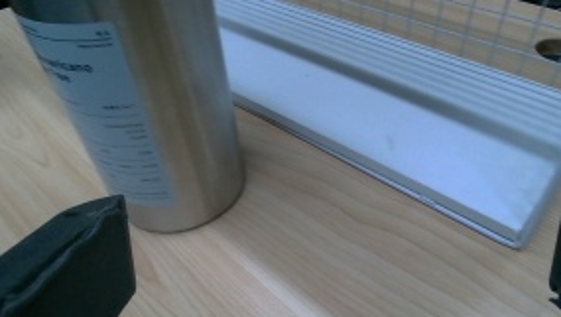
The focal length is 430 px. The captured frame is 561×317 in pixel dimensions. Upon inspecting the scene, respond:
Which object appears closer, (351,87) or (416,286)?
(416,286)

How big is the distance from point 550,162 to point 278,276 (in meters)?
0.187

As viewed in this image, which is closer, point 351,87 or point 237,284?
point 237,284

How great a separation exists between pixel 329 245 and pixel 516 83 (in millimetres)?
209

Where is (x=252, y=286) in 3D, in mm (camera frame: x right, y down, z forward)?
(-15, 71, 234)

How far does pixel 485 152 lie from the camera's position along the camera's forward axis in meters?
0.275

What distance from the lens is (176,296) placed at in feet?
0.766

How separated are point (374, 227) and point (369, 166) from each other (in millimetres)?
46

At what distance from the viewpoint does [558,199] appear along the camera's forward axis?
26.0cm

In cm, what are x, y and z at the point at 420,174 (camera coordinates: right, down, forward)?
(8.9, 1.0, 26.6)

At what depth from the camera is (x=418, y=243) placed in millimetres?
246

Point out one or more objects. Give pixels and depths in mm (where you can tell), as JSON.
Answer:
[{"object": "steel can", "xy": [134, 77], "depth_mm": 195}, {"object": "wire shelf rack", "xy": [437, 105]}]

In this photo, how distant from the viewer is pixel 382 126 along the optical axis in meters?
0.302

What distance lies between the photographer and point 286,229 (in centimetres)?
26.0

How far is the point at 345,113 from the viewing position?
12.51 inches

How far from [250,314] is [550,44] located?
380 mm

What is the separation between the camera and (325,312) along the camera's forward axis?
0.220m

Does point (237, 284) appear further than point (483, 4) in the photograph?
No
